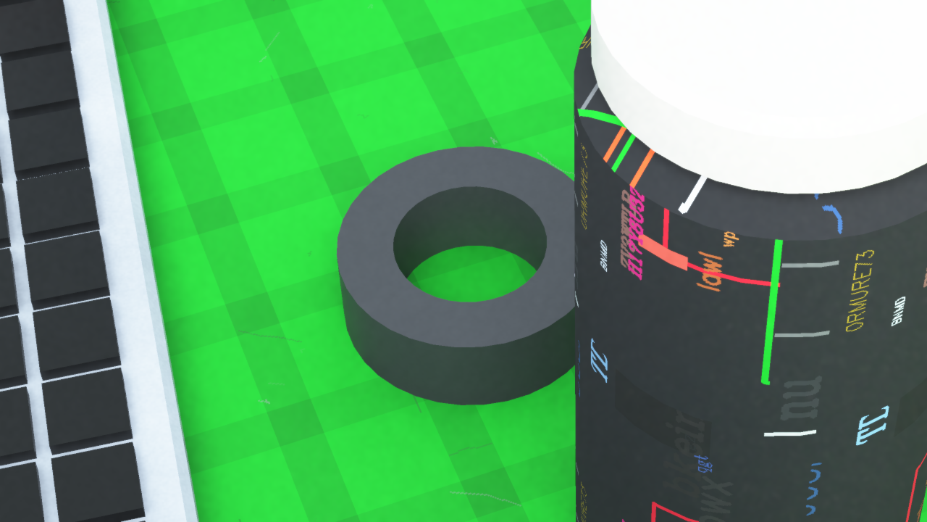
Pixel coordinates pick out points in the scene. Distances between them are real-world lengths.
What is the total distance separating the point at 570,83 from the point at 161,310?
0.111 m

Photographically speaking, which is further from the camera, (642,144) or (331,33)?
(331,33)

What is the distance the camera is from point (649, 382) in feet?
1.141

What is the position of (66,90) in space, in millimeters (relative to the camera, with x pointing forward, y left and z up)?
(494, 89, 38)

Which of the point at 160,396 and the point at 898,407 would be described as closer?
the point at 898,407

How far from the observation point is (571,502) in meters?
0.436

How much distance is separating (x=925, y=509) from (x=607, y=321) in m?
0.115

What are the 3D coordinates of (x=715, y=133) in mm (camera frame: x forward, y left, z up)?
(302, -35, 18)

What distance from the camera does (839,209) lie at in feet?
1.018

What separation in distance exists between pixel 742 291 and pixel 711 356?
0.67 inches

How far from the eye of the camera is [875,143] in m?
0.301

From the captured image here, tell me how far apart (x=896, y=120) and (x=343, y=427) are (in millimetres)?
181

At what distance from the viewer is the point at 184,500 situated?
42.3cm

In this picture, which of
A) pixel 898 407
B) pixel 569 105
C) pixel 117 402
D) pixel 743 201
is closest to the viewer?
pixel 743 201

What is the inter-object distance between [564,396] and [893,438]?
0.358 feet

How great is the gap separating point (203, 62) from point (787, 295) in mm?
237

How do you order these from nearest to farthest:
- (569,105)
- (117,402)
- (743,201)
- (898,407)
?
(743,201)
(898,407)
(117,402)
(569,105)

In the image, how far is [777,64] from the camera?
305mm

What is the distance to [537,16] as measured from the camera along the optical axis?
1.735ft

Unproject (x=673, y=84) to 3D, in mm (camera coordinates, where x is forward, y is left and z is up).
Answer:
(304, -29, 24)

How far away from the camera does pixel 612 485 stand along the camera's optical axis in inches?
14.92

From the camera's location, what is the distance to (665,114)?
0.306 m

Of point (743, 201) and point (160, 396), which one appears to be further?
point (160, 396)
